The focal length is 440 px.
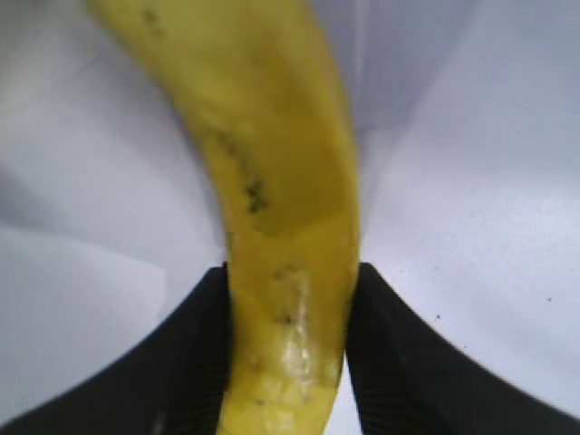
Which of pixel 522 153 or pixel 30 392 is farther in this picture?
pixel 30 392

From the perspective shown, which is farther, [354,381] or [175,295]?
[175,295]

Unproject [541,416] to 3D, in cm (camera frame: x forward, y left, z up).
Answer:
(5.8, -3.3, -2.8)

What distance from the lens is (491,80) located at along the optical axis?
0.114 meters

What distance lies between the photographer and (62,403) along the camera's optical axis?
0.062 meters

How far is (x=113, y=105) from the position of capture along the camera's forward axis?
120 mm

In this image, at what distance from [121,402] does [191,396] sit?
0.013 metres

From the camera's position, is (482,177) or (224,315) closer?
(224,315)

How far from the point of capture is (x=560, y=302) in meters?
0.146

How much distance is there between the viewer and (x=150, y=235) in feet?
0.454

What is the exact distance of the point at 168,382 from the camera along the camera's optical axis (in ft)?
0.222

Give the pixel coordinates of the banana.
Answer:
[272,164]

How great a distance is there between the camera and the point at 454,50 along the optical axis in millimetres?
111

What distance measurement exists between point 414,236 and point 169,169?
0.076 metres

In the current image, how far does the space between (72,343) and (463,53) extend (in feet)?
0.513

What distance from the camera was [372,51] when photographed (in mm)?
112

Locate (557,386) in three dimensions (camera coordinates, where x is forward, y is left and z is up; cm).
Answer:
(16.3, -9.7, -6.8)

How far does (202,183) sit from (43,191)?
47 millimetres
